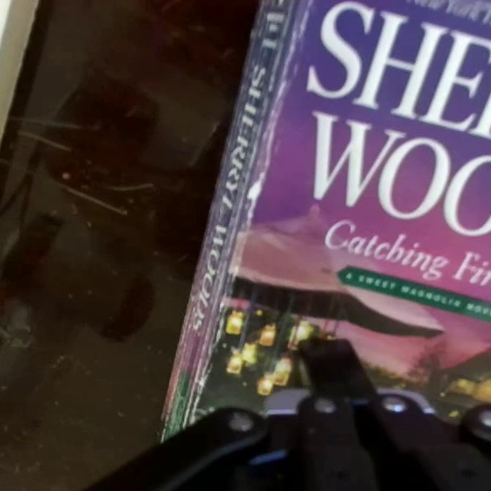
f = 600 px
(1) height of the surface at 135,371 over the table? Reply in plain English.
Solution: Its height is 0.0cm.
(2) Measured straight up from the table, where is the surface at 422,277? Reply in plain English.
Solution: It's 2.7cm up.
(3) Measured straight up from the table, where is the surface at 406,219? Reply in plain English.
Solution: It's 2.6cm up.
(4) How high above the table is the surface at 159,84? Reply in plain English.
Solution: It's 0.0cm up.
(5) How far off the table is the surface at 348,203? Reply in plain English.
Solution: Its height is 2.6cm.
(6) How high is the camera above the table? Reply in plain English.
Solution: The camera is at 17.4cm.
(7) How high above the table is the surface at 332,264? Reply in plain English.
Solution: It's 2.6cm up.
